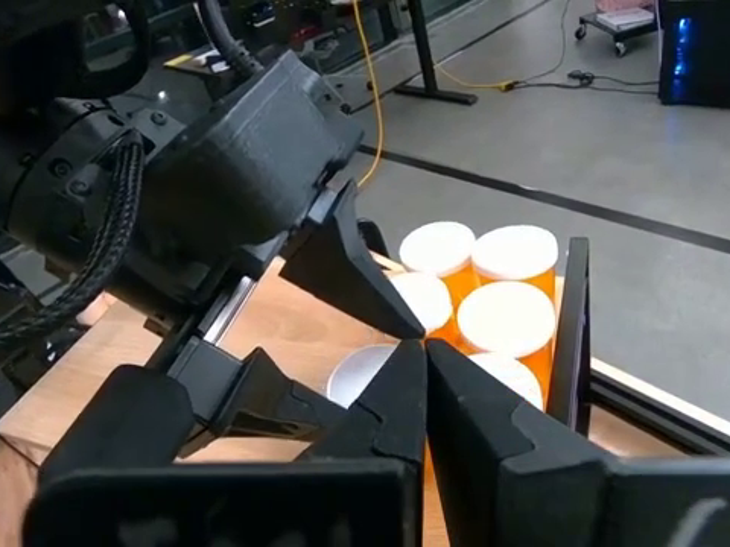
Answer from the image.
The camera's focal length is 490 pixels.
Query: Now find how far the spot at (x=388, y=69) is from the spot at (x=397, y=105). (in meters)
Result: Between the spot at (x=397, y=105) and the spot at (x=388, y=69), the distance is 0.73 m.
Query: How far from the camera would you say the spot at (x=245, y=38) is, in meters?
Result: The spot at (x=245, y=38) has a depth from the camera of 2.19 m.
Query: In terms of depth, which comes first from the camera: the spot at (x=353, y=432) or the spot at (x=397, y=105)?
Result: Between the spot at (x=353, y=432) and the spot at (x=397, y=105), the lens is nearest to the spot at (x=353, y=432).
Query: Which object has the greater depth, the spot at (x=435, y=204) or the spot at (x=388, y=69)?
Result: Depth comparison of the spot at (x=435, y=204) and the spot at (x=388, y=69): the farther is the spot at (x=388, y=69).
